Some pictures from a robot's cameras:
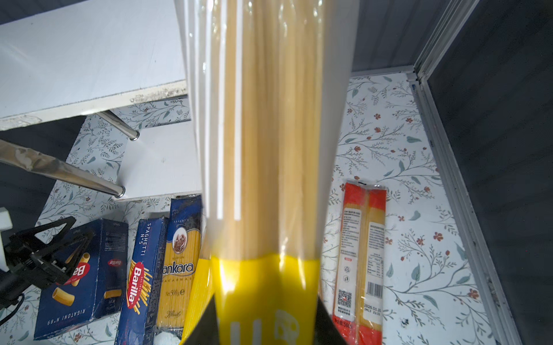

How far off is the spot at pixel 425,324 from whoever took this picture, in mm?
The spot at pixel 425,324 sits about 341 millimeters away.

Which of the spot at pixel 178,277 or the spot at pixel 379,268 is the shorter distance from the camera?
I'd say the spot at pixel 379,268.

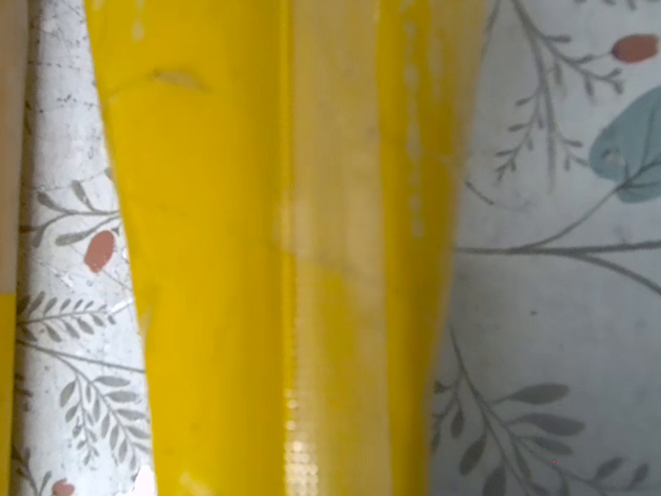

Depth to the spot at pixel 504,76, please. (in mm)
I'd estimate 110 millimeters.

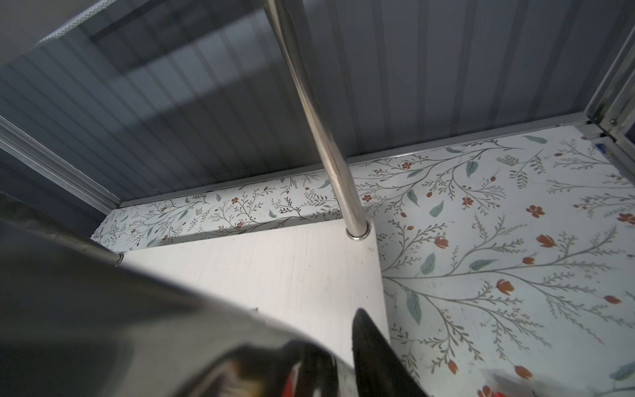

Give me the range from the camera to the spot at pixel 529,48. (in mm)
Around 307 millimeters.

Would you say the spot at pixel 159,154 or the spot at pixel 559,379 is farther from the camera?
Looks like the spot at pixel 159,154.

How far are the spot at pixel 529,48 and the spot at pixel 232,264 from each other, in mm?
It's about 504 millimeters.

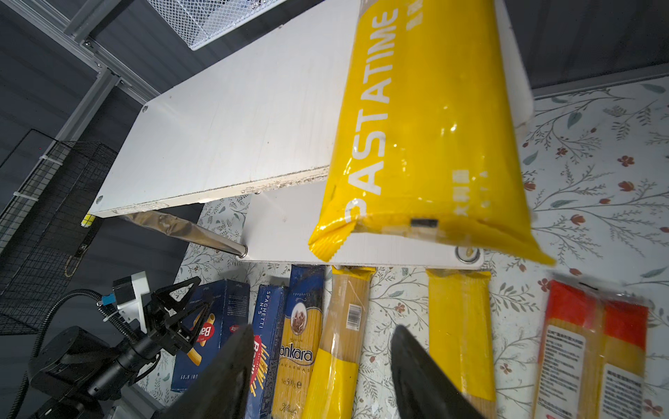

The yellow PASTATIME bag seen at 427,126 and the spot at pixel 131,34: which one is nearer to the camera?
That's the yellow PASTATIME bag seen at 427,126.

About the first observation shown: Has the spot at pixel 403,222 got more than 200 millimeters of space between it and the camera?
yes

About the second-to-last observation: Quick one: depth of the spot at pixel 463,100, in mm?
It's roughly 370 millimeters from the lens.

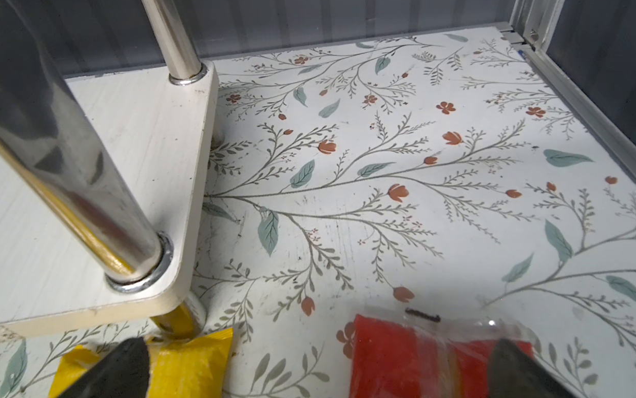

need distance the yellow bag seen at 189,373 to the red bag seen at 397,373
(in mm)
Close to 100 millimeters.

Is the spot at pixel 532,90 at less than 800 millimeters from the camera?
yes

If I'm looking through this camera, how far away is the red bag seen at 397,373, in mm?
Approximately 166 millimeters.

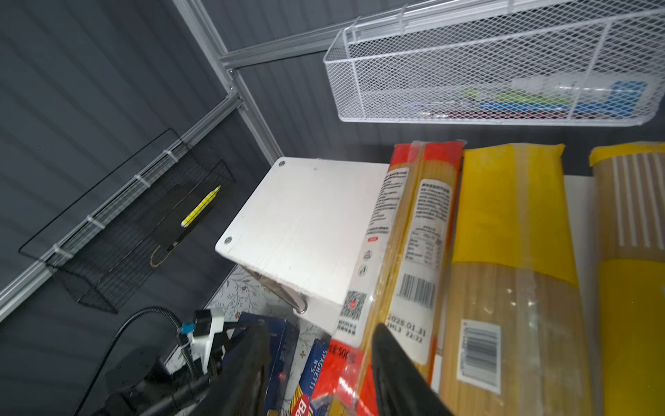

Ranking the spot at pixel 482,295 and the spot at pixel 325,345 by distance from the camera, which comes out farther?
Farther: the spot at pixel 325,345

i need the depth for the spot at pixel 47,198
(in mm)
Roughly 464 millimeters.

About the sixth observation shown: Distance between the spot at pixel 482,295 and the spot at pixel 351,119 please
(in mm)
Around 344 millimeters, point to point.

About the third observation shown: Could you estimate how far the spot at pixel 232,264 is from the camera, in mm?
About 319 millimeters from the camera.

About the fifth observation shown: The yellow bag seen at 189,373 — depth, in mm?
I'd say 178 millimeters.

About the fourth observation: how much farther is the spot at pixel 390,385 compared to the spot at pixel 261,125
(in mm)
168 millimeters.

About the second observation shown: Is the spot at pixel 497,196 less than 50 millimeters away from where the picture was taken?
no

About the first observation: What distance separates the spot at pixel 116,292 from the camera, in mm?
It's roughly 432 millimeters from the lens.

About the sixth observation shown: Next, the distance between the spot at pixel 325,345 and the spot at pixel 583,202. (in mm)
It's about 480 millimeters.

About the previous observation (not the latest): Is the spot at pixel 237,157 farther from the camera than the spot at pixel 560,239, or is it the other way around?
The spot at pixel 237,157 is the more distant one.

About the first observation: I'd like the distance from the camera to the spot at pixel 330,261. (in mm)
Around 409 millimeters.

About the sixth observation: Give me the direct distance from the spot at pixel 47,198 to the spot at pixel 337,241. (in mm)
~597 millimeters

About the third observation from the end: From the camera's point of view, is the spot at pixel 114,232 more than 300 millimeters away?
yes

